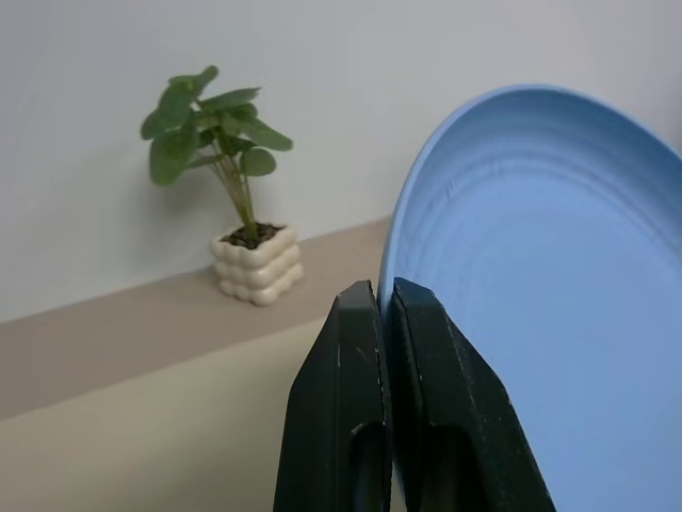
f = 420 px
Q: What's nearer the camera in this picture, the point at (x=647, y=131) or the small potted plant at (x=230, y=160)?
A: point at (x=647, y=131)
Q: With the point at (x=386, y=330) as zero, what's the depth of the point at (x=309, y=272)? In centimeters, please. Number only.
A: 50.8
Q: What's nearer the camera in this picture, the point at (x=475, y=371) or the point at (x=535, y=273)?
A: point at (x=475, y=371)
Q: Distance of the point at (x=645, y=157) from camera < 10 centimeters? Reply YES or NO.
A: NO
Q: In the actual world, the point at (x=475, y=371) is how far from the small potted plant at (x=230, y=160)? In centimeters, please. Number only.
A: 48.2
Q: what is distance between the point at (x=309, y=272) and the point at (x=645, y=157)
In centimeters, please. Number only.
A: 45.6
